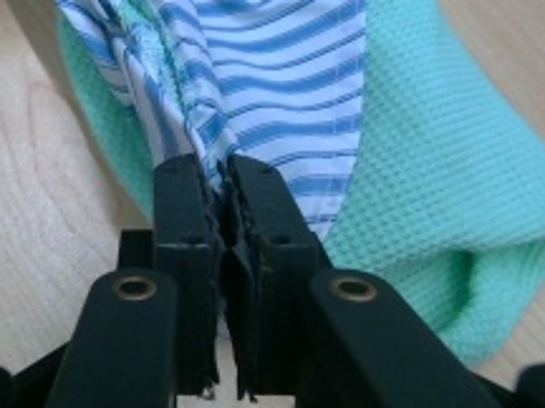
Which is nearer in depth, the spot at pixel (23,159) or the spot at pixel (200,311)?
A. the spot at pixel (200,311)
B. the spot at pixel (23,159)
A. the spot at pixel (200,311)
Which is nearer in depth, the spot at pixel (278,308) or the spot at pixel (382,255)?
A. the spot at pixel (278,308)
B. the spot at pixel (382,255)
A. the spot at pixel (278,308)
For this image, is the spot at pixel (162,258) less than 3.2cm away from the camera?
A. Yes
B. No
B. No
For this image, is the spot at pixel (266,381) less than 3cm away from the camera?
A. Yes
B. No
B. No
Is distance camera to the spot at pixel (238,180) smaller than 20cm?
A. Yes
B. No
A. Yes
